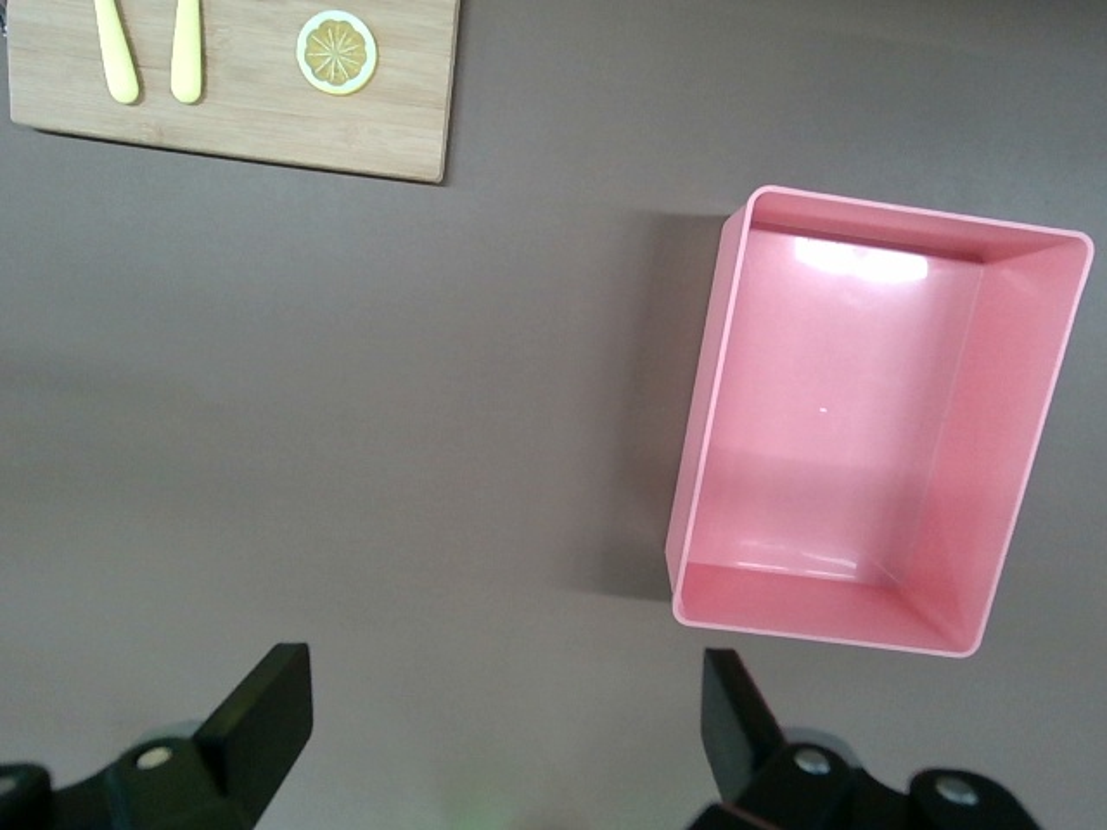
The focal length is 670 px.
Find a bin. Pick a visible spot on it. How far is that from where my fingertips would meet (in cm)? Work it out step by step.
Where the fingertips would meet: at (513, 661), depth ~ 16.4 cm
Bin: at (848, 415), depth ~ 57.4 cm
Ahead = object depth - fingertip depth = 57.4 - 16.4 = 41.0 cm
Right of the fingertips ~ 26.1 cm
Down from the fingertips ~ -6.1 cm
Total distance = sqrt(ahead**2 + right**2 + down**2) = sqrt(41.0**2 + 26.1**2 + (-6.1)**2) = 49.0 cm
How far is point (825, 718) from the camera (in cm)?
62.9
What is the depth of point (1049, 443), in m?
0.580
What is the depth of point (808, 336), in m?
0.561
